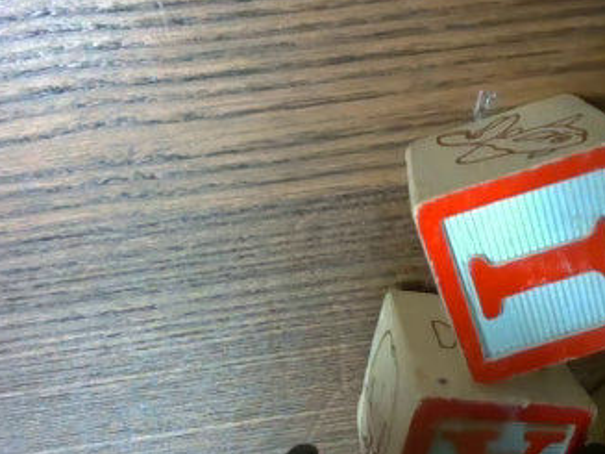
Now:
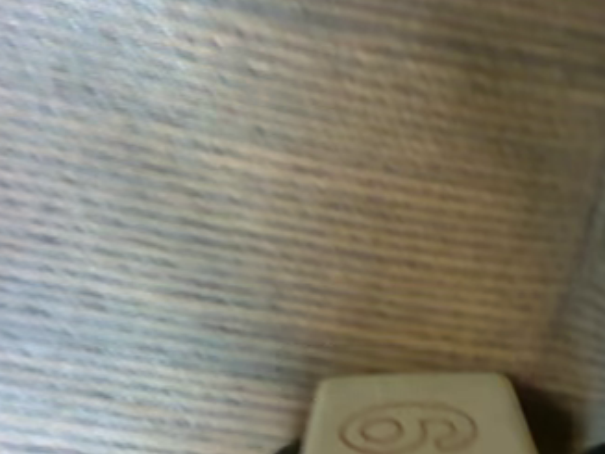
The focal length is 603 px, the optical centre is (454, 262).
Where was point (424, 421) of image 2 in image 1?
moved
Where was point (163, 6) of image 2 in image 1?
out of view
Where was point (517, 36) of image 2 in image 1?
out of view
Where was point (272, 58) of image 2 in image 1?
out of view
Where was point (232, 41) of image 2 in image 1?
out of view
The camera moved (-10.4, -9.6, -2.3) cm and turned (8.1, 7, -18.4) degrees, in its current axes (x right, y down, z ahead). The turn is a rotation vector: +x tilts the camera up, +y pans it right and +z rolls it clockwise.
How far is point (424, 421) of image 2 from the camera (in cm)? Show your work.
Same point in image 1: it moved, so can't triangulate
Depth by eye ~ 8.3 cm
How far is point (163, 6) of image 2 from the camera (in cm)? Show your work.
Same point in image 1: out of view, so can't triangulate
Depth by eye ~ 7.7 cm
